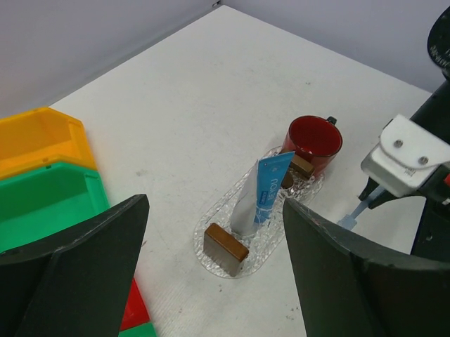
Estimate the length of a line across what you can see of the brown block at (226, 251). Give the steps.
True span ≈ 5.8 cm
Edge pixels: (204, 233), (241, 264)
Span in the image = √((241 − 204)² + (264 − 233)²) = 48 px
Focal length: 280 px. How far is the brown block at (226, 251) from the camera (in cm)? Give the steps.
Distance from the camera = focal length × true span / span in the image = 280 × 5.8 / 48 = 33.8 cm
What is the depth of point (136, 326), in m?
0.31
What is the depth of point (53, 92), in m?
0.59
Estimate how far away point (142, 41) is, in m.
0.73
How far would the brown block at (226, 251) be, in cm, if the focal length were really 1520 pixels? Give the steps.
Distance from the camera = focal length × true span / span in the image = 1520 × 5.8 / 48 = 183.7 cm
